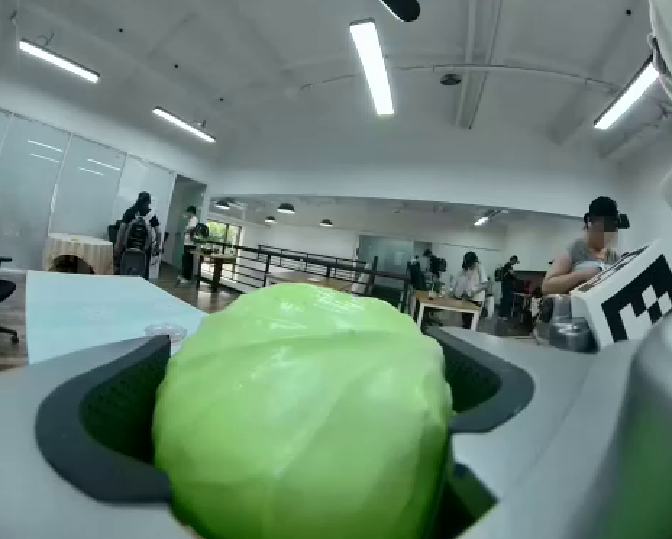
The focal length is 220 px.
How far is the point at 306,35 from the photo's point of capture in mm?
1627

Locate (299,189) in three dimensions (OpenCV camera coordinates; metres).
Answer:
(-0.645, -1.451, 3.723)

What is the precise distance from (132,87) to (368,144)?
4.200 metres

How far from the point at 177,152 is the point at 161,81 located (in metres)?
1.568

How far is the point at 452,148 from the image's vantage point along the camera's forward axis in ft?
9.763

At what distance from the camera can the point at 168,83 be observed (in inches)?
78.96

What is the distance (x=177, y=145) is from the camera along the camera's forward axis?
10.618 feet

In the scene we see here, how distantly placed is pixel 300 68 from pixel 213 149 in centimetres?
309.1

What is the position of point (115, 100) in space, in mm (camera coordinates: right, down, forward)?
(-3605, -2723, 1807)

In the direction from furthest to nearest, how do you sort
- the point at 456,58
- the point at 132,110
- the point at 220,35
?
the point at 132,110 > the point at 456,58 > the point at 220,35

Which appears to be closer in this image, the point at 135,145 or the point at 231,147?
the point at 135,145

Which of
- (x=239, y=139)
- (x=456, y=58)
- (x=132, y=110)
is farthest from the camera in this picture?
(x=239, y=139)

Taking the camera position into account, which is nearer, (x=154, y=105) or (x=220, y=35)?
(x=220, y=35)

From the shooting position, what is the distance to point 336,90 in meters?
2.595

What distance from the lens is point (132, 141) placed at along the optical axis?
2.392m

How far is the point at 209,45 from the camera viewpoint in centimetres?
154.1

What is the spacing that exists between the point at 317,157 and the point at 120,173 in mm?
3588

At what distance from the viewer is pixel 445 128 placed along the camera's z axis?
9.728 ft

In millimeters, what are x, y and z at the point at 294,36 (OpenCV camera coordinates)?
(-355, -2634, 1632)

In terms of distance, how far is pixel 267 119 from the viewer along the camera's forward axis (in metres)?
3.315

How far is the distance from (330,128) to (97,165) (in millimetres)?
4174

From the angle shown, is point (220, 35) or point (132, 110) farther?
point (132, 110)

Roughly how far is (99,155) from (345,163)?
423.9 centimetres
